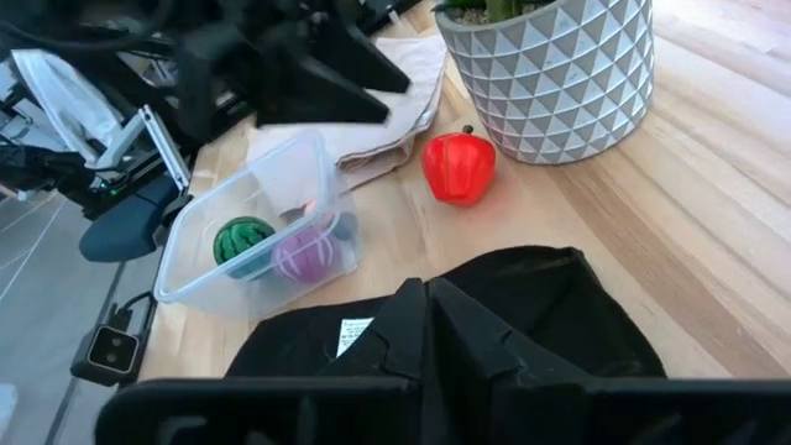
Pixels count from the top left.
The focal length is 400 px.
The real-world width of the red toy apple at 460,153 is close to 5 cm.
Going straight from the red toy apple at 460,153 to the plant pot at 556,63 covers 9 cm.
Seen from the camera, of the plant pot at 556,63 and the red toy apple at 460,153 the further one is the red toy apple.
